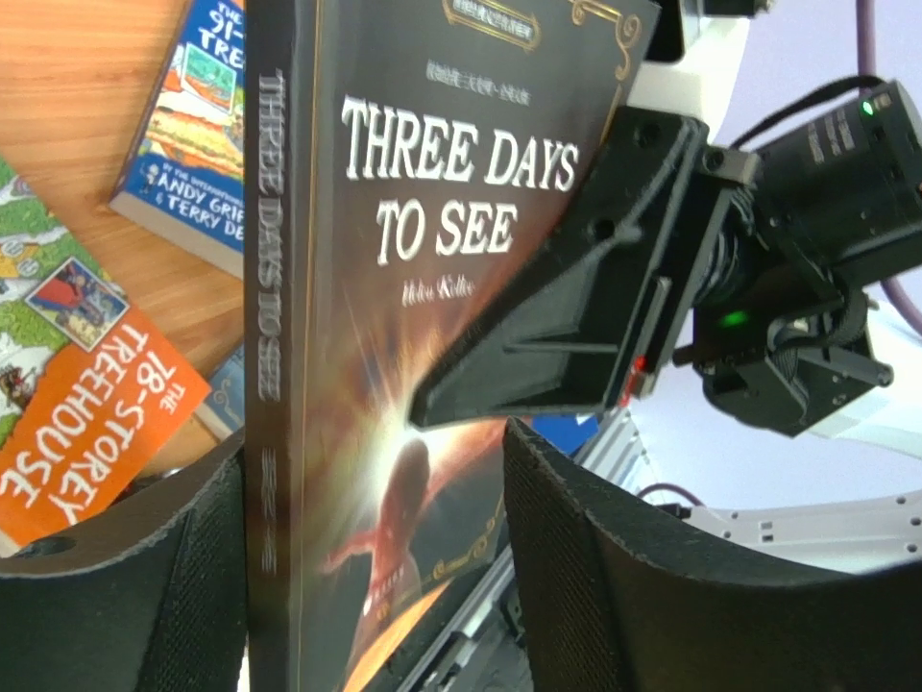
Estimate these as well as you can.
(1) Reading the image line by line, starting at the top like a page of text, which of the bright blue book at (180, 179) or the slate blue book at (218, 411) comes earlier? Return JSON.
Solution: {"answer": "the bright blue book"}
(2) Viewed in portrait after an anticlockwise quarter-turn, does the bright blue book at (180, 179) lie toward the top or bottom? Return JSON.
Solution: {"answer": "bottom"}
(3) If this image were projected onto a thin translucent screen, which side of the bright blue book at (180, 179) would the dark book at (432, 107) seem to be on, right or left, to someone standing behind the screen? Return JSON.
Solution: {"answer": "left"}
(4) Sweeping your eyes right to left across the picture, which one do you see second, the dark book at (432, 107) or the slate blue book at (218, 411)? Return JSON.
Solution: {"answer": "the slate blue book"}
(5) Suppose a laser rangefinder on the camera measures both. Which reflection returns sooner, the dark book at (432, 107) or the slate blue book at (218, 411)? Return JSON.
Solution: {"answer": "the dark book"}
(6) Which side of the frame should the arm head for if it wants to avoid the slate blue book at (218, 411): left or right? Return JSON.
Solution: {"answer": "right"}
